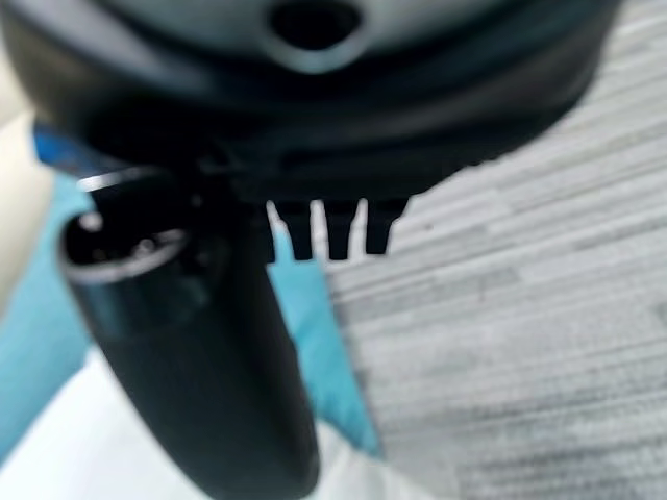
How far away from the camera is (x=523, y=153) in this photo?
0.51m

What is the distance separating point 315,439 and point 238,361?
5.2 centimetres

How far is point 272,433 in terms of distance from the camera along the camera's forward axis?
0.09 metres

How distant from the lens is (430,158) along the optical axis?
60mm

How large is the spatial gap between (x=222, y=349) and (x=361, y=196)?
0.154 feet

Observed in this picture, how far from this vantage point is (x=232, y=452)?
0.280 ft

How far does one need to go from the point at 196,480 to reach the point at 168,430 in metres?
0.03

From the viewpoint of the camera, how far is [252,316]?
73mm

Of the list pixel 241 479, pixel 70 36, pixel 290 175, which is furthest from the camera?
pixel 241 479

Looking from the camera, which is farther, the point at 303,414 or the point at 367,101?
the point at 303,414

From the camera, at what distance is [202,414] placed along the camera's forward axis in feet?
0.25

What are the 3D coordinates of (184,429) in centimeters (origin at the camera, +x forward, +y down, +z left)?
(7.7, 4.1, 3.6)

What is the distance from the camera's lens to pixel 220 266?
65mm

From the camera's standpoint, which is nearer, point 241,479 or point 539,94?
point 539,94

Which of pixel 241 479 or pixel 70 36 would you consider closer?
pixel 70 36

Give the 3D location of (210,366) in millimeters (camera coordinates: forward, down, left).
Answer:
(69, 23, 27)

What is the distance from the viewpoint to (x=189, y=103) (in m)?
0.05

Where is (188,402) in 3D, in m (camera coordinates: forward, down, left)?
(0.072, 0.033, 0.033)

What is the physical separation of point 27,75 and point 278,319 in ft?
0.21

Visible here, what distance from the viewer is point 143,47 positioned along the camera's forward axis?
0.04 metres

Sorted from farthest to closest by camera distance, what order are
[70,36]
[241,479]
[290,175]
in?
[241,479]
[290,175]
[70,36]

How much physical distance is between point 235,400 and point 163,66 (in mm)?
69
